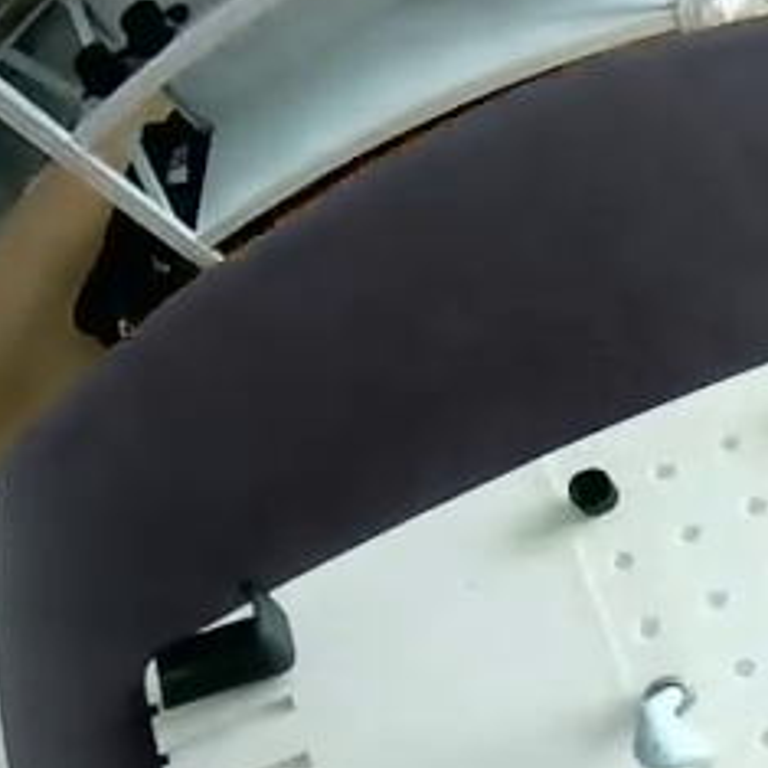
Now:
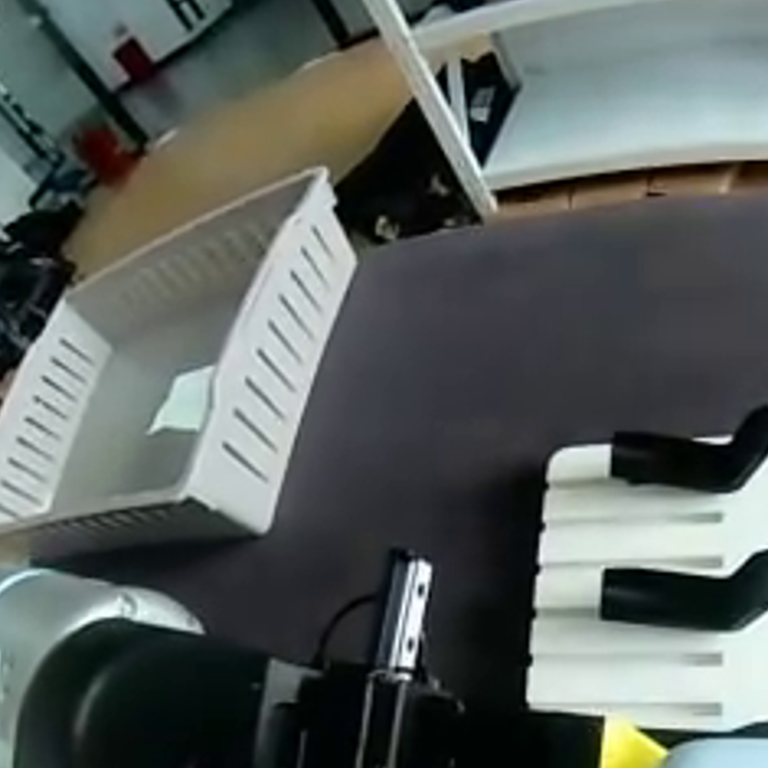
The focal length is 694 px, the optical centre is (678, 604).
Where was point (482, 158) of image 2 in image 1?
[191, 220]
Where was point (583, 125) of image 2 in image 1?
[285, 139]
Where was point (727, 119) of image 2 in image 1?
[415, 78]
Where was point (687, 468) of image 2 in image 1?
[231, 664]
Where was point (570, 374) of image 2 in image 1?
[144, 554]
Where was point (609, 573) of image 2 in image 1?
out of view
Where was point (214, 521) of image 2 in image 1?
out of view
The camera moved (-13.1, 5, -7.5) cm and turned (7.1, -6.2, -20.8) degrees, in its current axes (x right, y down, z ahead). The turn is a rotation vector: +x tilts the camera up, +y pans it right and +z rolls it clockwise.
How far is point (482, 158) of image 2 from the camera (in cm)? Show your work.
Match in image 1: (191, 220)
Lens distortion: too large to triangulate
Depth ≈ 132.4 cm
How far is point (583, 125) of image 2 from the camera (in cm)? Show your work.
Match in image 1: (285, 139)
Lens distortion: too large to triangulate
Depth ≈ 130.8 cm
